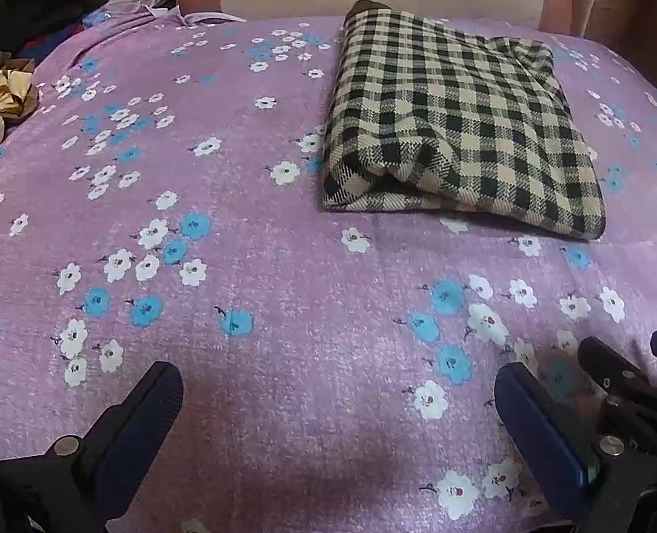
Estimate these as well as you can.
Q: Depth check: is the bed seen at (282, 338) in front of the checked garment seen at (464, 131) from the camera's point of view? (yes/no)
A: Yes.
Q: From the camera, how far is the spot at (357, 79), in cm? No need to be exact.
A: The estimated depth of the spot at (357, 79) from the camera is 28 cm.
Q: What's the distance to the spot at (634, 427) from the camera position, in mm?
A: Measured from the camera, the spot at (634, 427) is 93 mm away.
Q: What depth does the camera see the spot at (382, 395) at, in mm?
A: The depth of the spot at (382, 395) is 180 mm.
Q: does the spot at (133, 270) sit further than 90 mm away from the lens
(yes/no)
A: Yes.
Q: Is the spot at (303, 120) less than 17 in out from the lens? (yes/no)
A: Yes.
